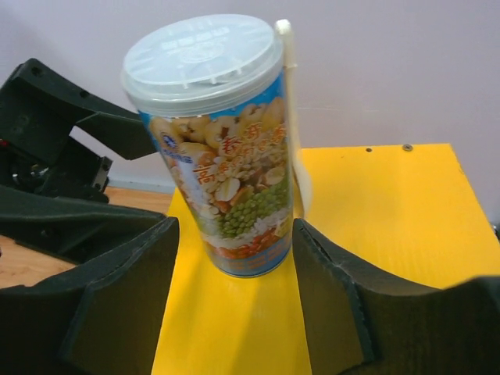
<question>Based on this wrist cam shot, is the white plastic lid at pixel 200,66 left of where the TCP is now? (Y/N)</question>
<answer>Y</answer>
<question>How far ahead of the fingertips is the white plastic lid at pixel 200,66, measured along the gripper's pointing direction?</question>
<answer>23mm</answer>
